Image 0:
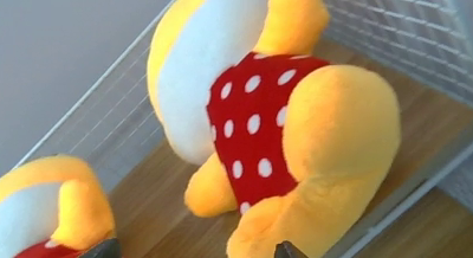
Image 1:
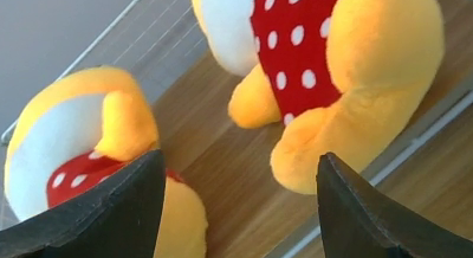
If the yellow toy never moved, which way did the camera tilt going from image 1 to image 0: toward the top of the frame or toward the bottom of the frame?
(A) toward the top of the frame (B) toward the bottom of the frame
A

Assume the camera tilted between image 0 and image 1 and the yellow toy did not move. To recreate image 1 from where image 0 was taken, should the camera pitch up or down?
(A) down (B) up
A

